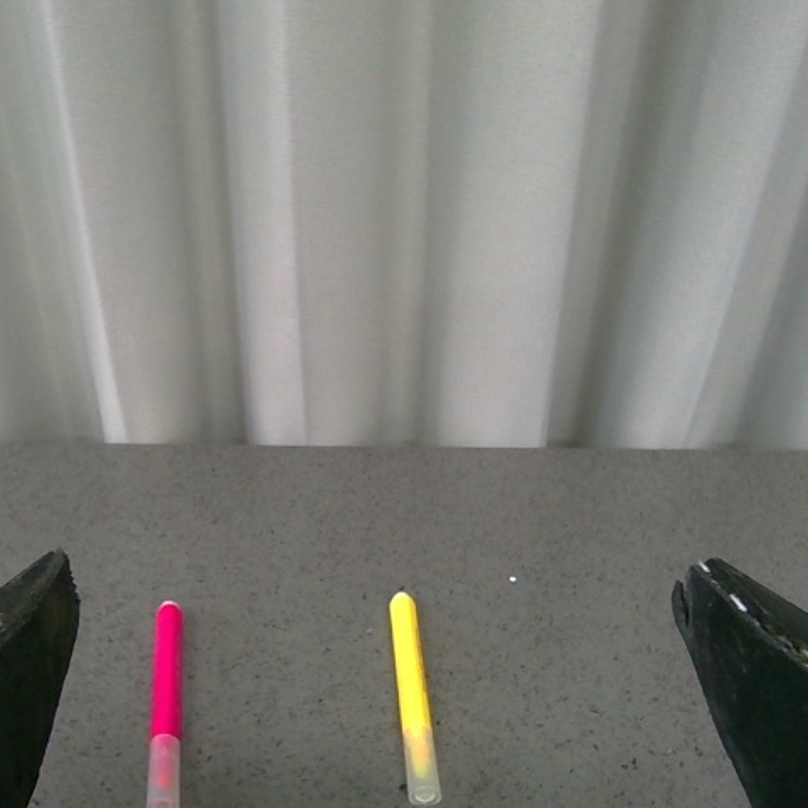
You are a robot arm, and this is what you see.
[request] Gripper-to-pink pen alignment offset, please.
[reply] Approximately 8.1 cm to the left and 23.8 cm down.
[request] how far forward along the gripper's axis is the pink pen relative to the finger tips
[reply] 12.0 cm in the pointing direction.
